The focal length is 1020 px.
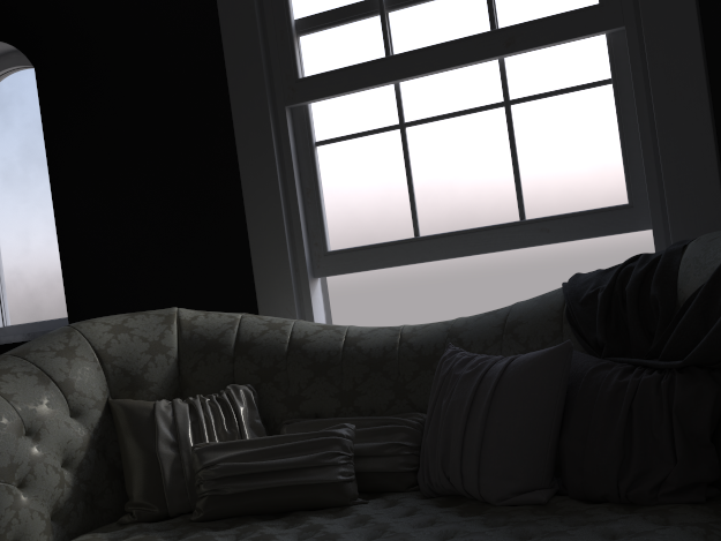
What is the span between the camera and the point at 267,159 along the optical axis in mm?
4251

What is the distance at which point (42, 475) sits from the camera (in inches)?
125

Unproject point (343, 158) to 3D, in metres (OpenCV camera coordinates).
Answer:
(-0.07, -0.46, 4.23)

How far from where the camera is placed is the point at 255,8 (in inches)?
167

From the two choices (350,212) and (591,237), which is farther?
(350,212)

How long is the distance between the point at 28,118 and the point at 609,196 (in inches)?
123

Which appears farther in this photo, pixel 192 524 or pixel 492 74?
pixel 492 74

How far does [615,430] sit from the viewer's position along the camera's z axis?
2.76 meters

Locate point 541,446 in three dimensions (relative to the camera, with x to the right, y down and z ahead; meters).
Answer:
(0.50, 0.49, 2.88)

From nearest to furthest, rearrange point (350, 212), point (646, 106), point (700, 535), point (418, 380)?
point (700, 535) < point (418, 380) < point (646, 106) < point (350, 212)

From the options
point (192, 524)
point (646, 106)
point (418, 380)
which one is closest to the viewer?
point (192, 524)

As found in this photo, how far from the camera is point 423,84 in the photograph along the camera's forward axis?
13.4ft

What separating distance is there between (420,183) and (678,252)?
4.20ft

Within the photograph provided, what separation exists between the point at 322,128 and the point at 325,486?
1717 mm

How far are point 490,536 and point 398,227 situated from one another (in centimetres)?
182

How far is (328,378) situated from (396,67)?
1295 mm

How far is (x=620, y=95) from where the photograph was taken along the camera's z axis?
12.4 feet

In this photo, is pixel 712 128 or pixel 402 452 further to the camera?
pixel 712 128

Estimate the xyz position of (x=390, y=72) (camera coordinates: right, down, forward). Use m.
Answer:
(0.12, -0.78, 4.05)

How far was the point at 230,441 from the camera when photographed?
3.23 metres

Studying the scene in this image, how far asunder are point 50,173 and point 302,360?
198 cm

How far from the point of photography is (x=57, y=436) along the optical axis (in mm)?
3299

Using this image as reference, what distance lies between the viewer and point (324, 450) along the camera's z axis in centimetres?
316
